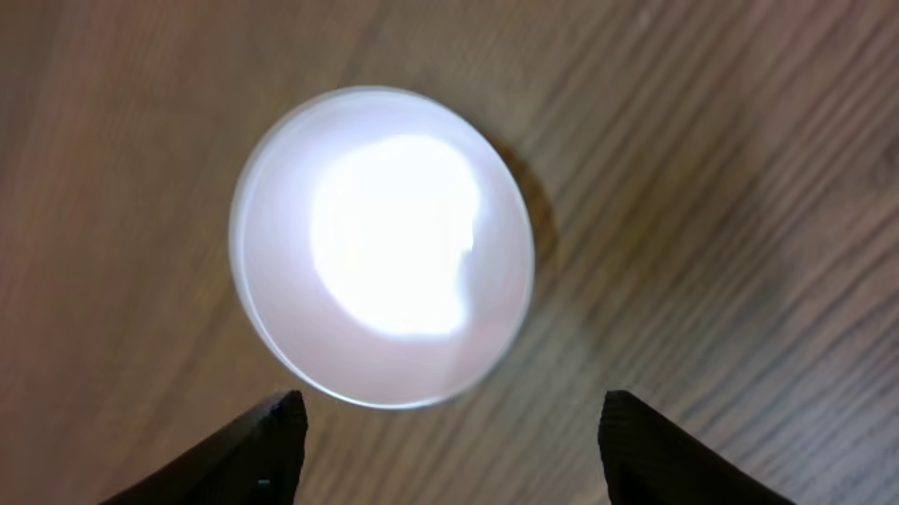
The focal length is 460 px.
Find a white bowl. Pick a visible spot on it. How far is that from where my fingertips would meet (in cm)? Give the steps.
Where the fingertips would meet: at (444, 417), depth ≈ 9.5 cm
White bowl: at (382, 239), depth ≈ 21.7 cm
Forward = object depth - fingertip depth = 21.7 - 9.5 = 12.2 cm
Right of the fingertips ≈ -3.0 cm
Down from the fingertips ≈ -4.0 cm
Distance = sqrt(forward^2 + right^2 + down^2) = sqrt(12.2^2 + (-3.0)^2 + (-4.0)^2) = 13.2 cm
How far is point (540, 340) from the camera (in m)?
0.21
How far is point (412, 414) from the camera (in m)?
0.23
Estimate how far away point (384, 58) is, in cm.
20.9
